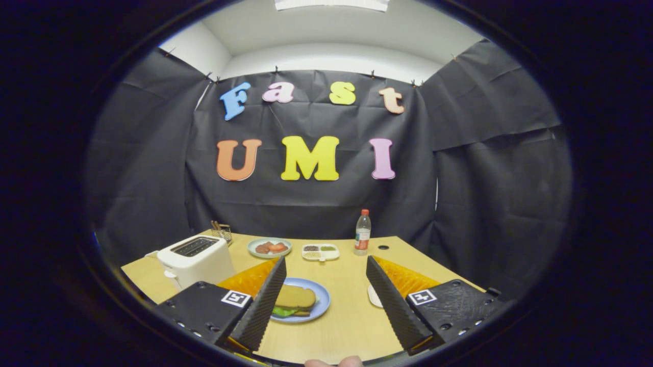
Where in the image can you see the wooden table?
(347, 325)

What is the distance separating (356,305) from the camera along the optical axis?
12.20 inches

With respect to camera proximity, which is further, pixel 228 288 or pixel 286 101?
pixel 286 101

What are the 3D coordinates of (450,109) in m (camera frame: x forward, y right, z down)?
(0.763, 0.814, -0.606)

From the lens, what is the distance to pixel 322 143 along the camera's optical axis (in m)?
1.031

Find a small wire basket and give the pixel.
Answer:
[222,232]

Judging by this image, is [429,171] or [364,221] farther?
[429,171]

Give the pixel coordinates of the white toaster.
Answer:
(196, 259)

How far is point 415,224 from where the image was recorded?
105.5 cm

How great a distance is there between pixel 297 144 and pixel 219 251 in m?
0.867

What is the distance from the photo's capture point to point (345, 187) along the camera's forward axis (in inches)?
40.90

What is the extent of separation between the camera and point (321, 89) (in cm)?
100.8

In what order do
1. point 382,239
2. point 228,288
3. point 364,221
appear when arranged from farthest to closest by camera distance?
point 382,239 > point 364,221 > point 228,288

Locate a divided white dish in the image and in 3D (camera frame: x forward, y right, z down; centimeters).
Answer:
(320, 252), at (67.1, -4.9, 33.2)

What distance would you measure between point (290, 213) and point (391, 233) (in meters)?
0.712

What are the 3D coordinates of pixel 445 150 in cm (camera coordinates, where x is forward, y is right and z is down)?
(91.4, 79.6, -29.0)

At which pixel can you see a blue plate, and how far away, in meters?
[318,306], 0.299 meters

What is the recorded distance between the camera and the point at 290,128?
1.003m

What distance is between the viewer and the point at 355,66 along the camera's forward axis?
100.6 cm

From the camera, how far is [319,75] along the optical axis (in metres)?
0.996

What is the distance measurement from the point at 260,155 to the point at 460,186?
1.311 meters

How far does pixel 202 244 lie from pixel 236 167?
0.784 meters

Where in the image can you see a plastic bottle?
(362, 232)
